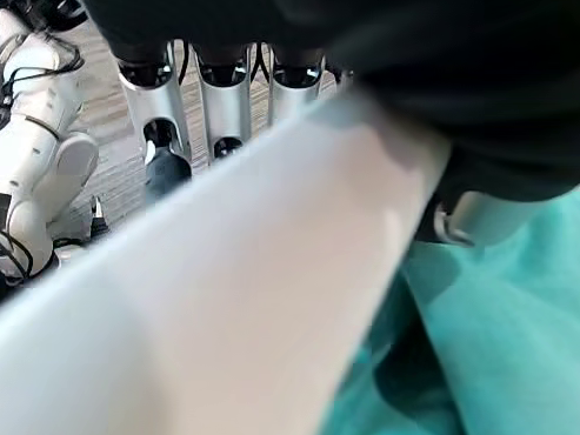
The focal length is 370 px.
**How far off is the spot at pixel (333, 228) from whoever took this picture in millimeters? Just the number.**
69

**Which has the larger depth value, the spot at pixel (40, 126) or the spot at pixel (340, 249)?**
spot at pixel (40, 126)

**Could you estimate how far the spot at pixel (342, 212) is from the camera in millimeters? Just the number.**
71

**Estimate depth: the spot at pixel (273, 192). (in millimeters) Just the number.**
69

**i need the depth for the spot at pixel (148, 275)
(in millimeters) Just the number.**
58

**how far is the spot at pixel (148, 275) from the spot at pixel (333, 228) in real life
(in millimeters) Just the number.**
34

